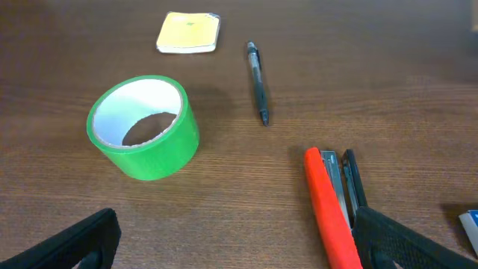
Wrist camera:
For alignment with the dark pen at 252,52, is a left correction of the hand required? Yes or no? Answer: No
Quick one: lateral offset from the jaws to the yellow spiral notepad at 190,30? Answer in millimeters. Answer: 71mm to the left
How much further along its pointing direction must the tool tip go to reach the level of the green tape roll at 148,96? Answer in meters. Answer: Approx. 0.168m
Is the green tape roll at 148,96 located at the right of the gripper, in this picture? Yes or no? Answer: No
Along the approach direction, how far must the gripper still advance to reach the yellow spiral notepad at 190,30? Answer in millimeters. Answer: Approx. 308mm
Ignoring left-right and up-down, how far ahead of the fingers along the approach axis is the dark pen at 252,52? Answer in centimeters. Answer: Approx. 25.8cm
